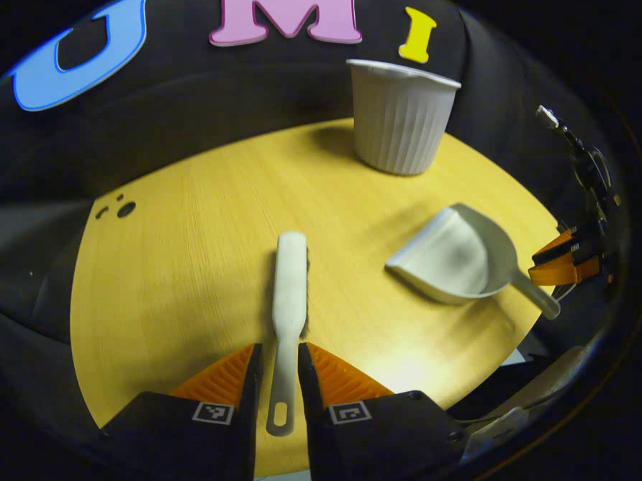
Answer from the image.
camera range to the tabletop at 175,282 - 0.262 meters
estimated depth of the spot at pixel 123,318 - 0.210 meters
lens-to-spot at pixel 270,260 distance - 0.296 meters
distant one of the spot at pixel 350,232, the spot at pixel 381,400 - The spot at pixel 350,232
measured depth of the spot at pixel 215,223 - 0.333 meters
the spot at pixel 109,164 depth estimate - 0.286 meters
depth to the spot at pixel 416,225 - 0.346 meters
the spot at pixel 270,260–the tabletop at 175,282 distance - 0.139 meters
